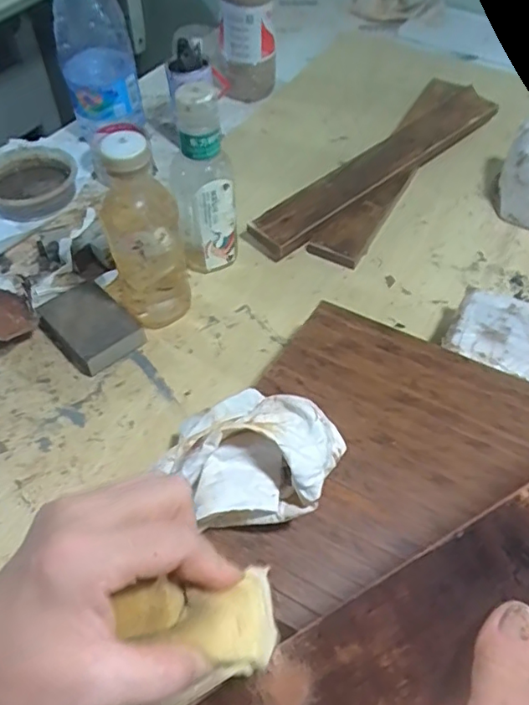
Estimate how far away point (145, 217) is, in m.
0.502
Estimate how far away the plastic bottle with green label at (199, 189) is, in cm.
59.3
